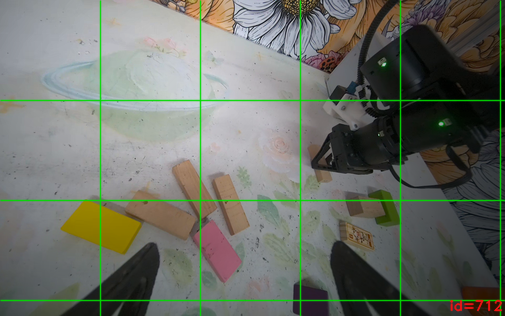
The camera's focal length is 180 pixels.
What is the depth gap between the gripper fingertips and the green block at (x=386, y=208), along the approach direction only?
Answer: roughly 7.9 in
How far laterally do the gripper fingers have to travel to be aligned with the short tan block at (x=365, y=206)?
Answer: right: 8.7 in
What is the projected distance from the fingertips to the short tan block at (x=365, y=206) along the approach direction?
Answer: roughly 7.3 in
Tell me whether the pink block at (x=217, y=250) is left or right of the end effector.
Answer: left
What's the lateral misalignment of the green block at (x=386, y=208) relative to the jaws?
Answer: right: 11.0 in
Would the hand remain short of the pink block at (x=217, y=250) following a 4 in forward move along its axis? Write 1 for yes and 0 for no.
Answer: 0
